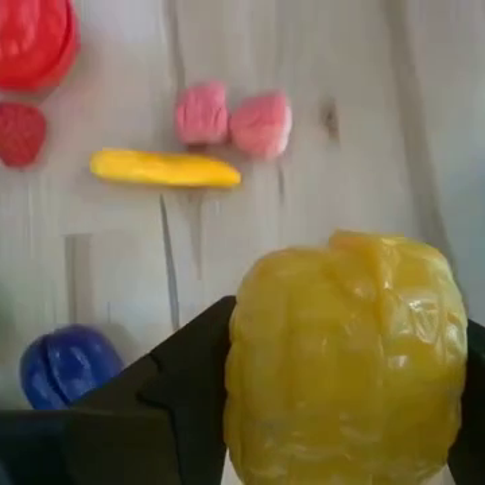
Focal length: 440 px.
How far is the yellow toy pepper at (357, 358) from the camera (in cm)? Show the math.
Physical size ~ 4.3 cm
Endpoints: (227, 358), (466, 358)
Size in the image = 466 - 227 = 239 px
Distance = focal length * physical size / size in the image = 440 * 4.3 / 239 = 7.9 cm
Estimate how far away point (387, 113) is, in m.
0.217
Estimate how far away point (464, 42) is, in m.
0.226
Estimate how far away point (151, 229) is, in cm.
19.8
